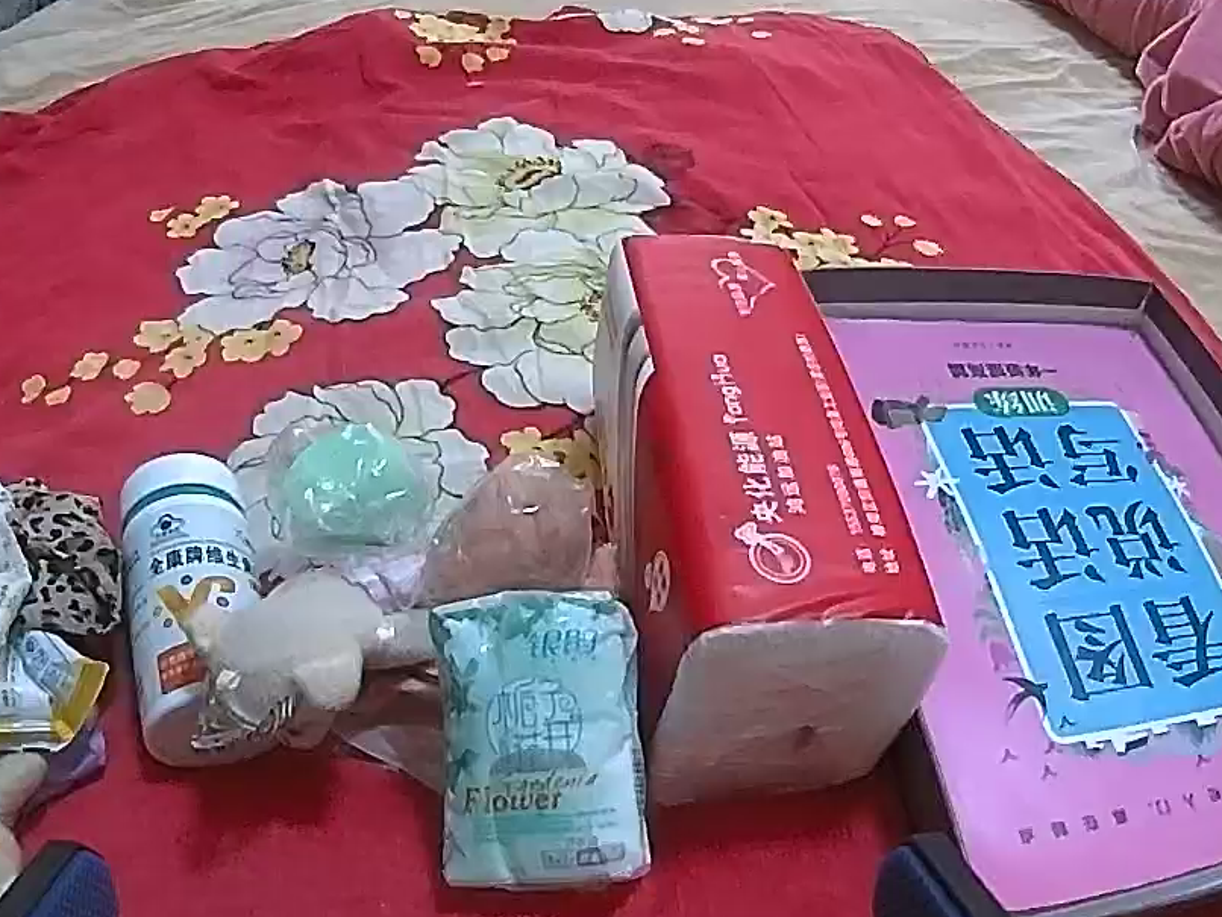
With the camera turning rightward, would whatever is at the centre of the current view leave the shot earlier or later than the white bottle at (187, 553)?
A. later
B. earlier
=> A. later
Which side of the green tissue pack, left or right in the camera view, faces away from the white bottle at (187, 553)?
A. left
B. right
=> B. right
